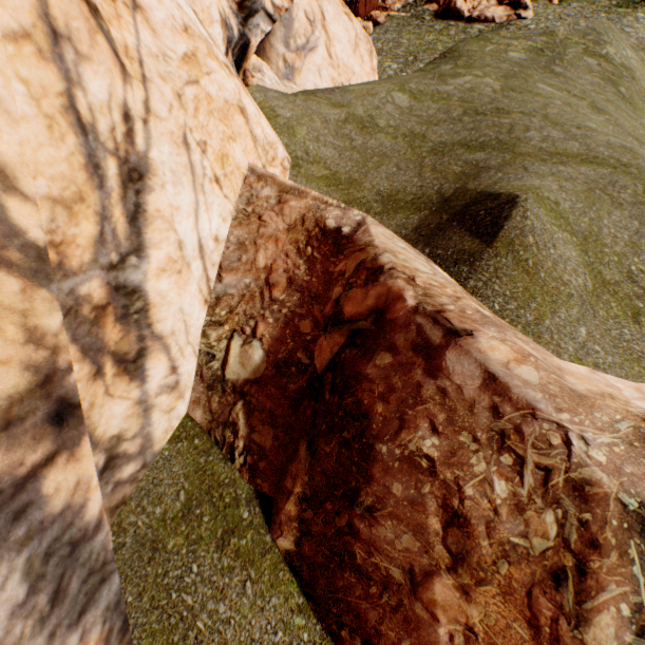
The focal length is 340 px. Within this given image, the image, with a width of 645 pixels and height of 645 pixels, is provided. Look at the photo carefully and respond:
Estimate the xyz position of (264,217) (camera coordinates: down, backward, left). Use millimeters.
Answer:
(-2264, -7288, 1248)

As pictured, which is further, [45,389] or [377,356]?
[377,356]

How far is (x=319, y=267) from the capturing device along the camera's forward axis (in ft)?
20.6

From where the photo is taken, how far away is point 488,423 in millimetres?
3500

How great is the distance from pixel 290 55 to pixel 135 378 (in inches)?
651

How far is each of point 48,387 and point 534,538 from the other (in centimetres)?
442

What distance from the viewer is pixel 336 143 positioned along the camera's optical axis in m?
11.3

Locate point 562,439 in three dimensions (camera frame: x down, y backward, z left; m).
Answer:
(1.15, -3.31, -2.37)

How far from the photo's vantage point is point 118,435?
4.67 meters

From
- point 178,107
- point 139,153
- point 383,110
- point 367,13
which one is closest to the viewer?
point 139,153

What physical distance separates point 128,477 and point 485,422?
4.72 metres

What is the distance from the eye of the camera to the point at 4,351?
2.44m

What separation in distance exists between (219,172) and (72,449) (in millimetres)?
5732

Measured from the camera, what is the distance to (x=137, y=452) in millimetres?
4912

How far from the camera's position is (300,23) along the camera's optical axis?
15284mm

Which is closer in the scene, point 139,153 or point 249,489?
point 249,489

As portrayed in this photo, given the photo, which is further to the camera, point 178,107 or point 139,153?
point 178,107

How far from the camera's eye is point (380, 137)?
1155cm

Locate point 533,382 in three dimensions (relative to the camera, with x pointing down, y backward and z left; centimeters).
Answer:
(66, -369, -233)

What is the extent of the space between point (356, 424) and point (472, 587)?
1808mm

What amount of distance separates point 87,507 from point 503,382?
161 inches

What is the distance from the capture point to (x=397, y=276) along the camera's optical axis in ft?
15.0

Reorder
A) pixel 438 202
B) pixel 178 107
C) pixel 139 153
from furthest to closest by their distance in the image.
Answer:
pixel 438 202 > pixel 178 107 > pixel 139 153
